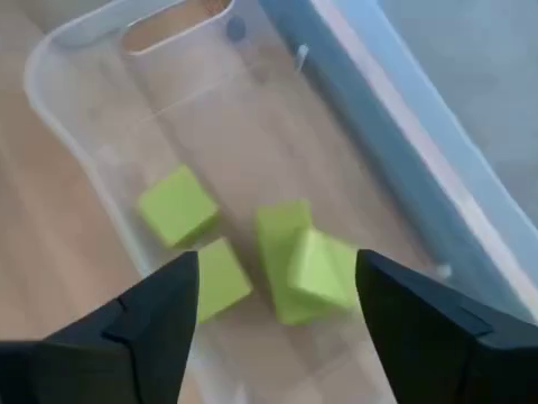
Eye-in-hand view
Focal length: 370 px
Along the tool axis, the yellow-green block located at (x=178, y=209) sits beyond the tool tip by 7 centimetres.
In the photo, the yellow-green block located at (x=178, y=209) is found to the left of the gripper.
